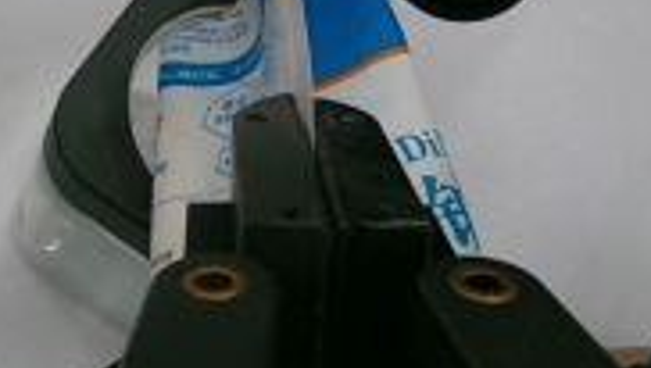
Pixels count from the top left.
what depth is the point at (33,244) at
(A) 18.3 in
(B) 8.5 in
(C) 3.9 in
B
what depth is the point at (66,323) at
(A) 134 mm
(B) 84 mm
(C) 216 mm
C
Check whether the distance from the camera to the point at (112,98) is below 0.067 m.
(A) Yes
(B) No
B
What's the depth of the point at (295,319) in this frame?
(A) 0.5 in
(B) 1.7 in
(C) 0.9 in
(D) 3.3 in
D
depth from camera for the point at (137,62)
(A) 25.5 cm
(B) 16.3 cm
B
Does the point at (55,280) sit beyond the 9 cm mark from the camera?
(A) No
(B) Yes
B
